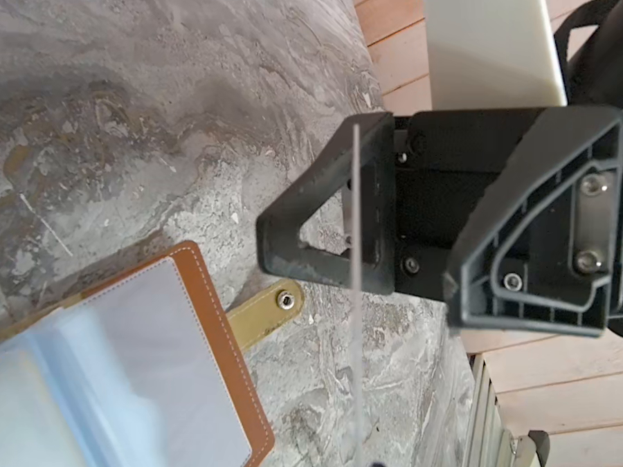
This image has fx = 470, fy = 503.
What's the distance to the spot at pixel (106, 382) from the camera position? No need to be exact. Tell me briefly.

About 172 millimetres from the camera.

From the spot at pixel (230, 187), how far is the spot at pixel (459, 349)? No need to be exact. Tell me briefly.

Around 440 millimetres.

When you look at this photo, can you tell me which of the two, the spot at pixel (230, 187) or the spot at pixel (459, 349), is positioned farther away from the camera that took it? Tell me briefly.

The spot at pixel (459, 349), by depth.

